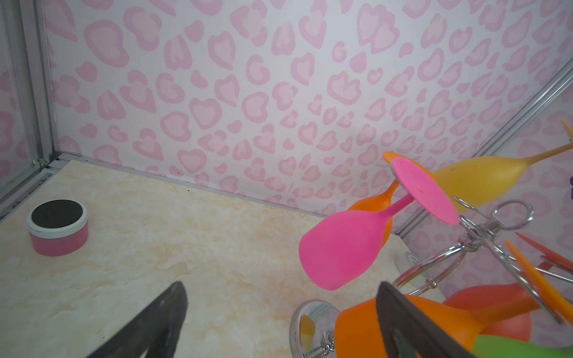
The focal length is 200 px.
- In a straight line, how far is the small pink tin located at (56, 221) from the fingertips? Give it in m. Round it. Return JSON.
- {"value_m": 0.38}
